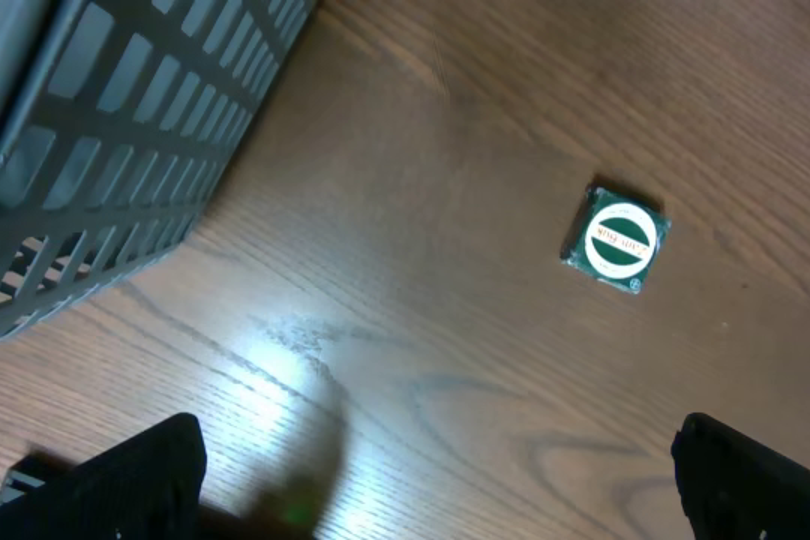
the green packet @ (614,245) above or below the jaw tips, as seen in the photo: above
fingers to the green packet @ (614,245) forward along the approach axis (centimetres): 26
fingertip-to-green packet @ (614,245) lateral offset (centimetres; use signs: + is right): 13
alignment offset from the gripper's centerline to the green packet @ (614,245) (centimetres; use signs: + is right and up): 13, -7
